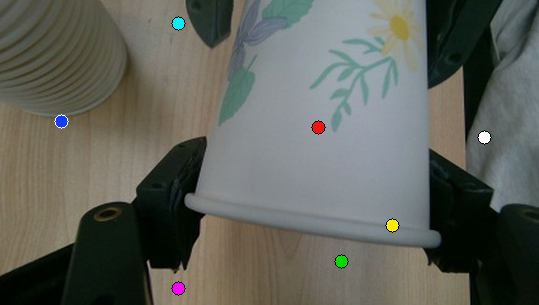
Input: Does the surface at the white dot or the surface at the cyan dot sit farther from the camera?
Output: surface at the white dot
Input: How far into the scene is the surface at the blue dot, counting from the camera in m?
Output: 0.154
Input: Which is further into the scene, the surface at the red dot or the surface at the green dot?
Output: surface at the green dot
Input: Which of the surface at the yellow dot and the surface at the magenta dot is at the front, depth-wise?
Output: surface at the yellow dot
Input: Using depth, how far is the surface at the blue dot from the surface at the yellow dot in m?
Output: 0.177
